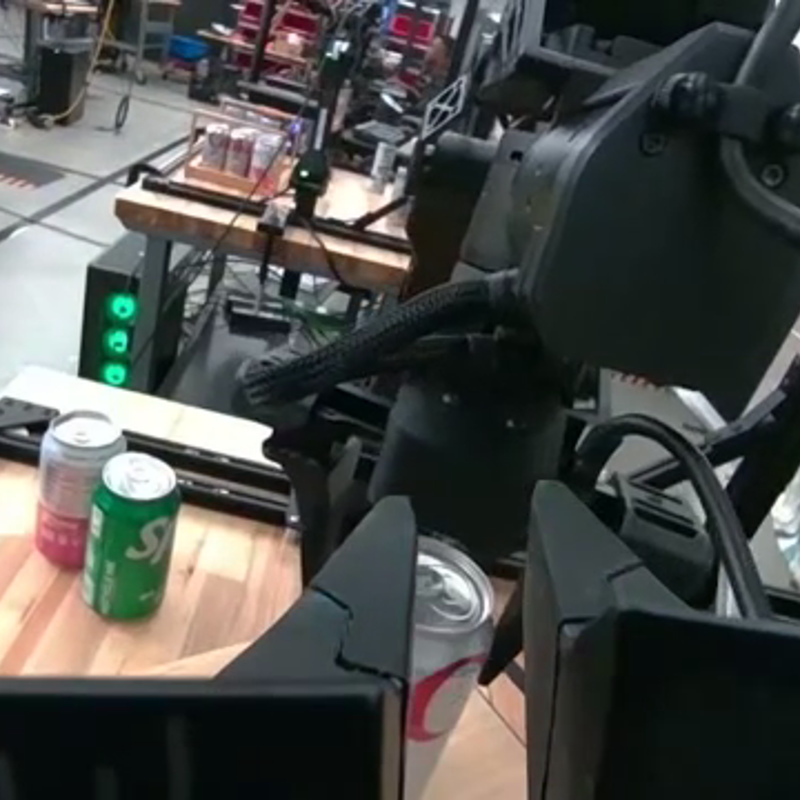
Input: If a robot used the Diet Coke can at (450, 670)'s position as its estimate of where the green can at (134, 512) is, which way would that estimate be off in the image, right or left?
Output: right
Input: Interpolating halfway from the Diet Coke can at (450, 670) toward the silver can at (218, 132), is the new point to the right or left of where you started?
Output: left
Input: If the true camera distance of the green can at (134, 512) were mistakenly recorded as the distance of the Diet Coke can at (450, 670), would the recorded value for the Diet Coke can at (450, 670) be too low or too high?
Output: too high
Input: Is the green can at (134, 512) lost if only the left half of the frame is kept?
Output: no
Input: If this photo were rotated a quarter turn anticlockwise, which part would the silver can at (218, 132) end up in, bottom or top?
Output: bottom
